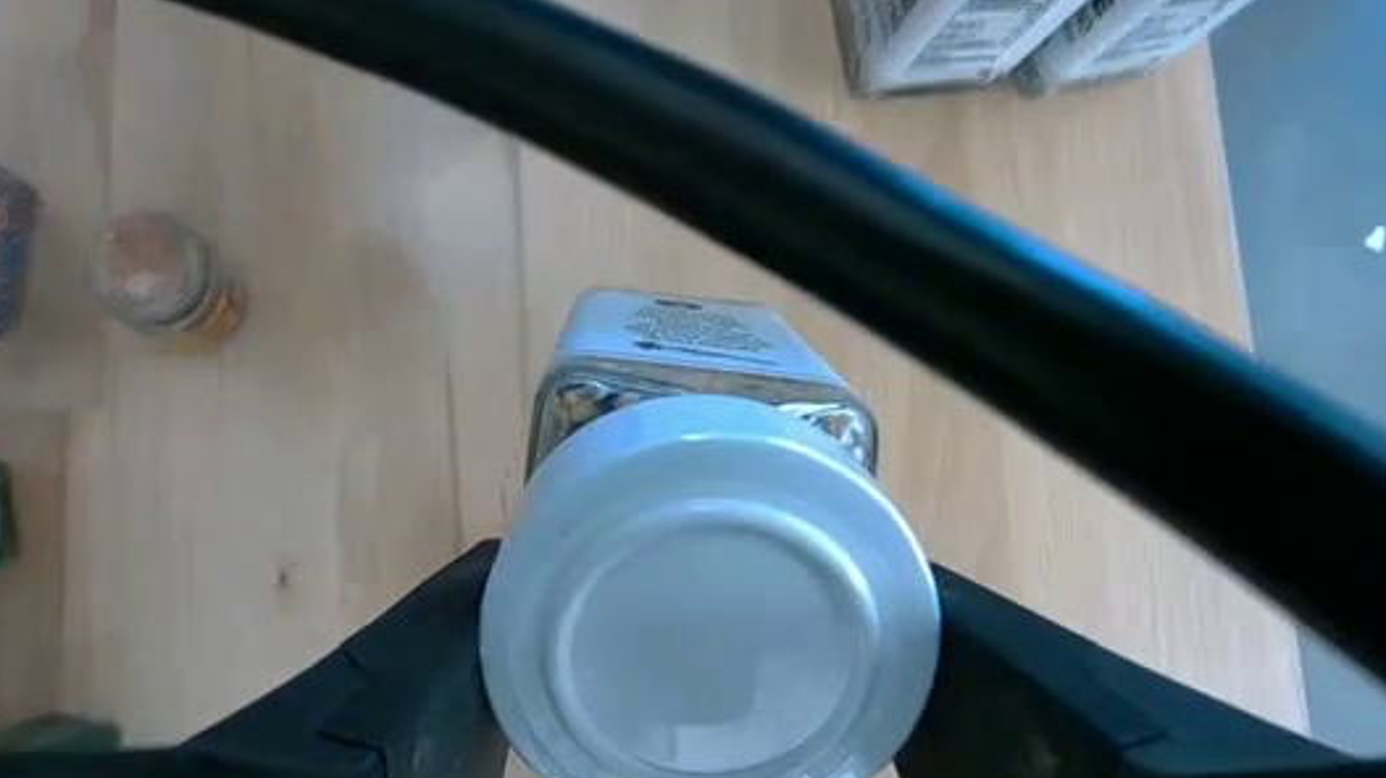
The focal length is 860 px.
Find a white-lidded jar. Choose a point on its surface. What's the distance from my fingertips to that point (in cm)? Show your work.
Where the fingertips would meet: pixel (697, 576), depth ≈ 10.9 cm
White-lidded jar: pixel (711, 618), depth ≈ 8.1 cm
Ahead = object depth − fingertip depth = 8.1 − 10.9 = -2.8 cm
Right of the fingertips ≈ -0.1 cm
Down from the fingertips ≈ -0.1 cm
Total distance = √(ahead² + right² + down²) = √((-2.8)² + (-0.1)² + (-0.1)²) = 2.8 cm
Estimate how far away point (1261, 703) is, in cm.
22.0
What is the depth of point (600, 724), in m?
0.083
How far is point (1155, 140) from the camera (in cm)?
24.0
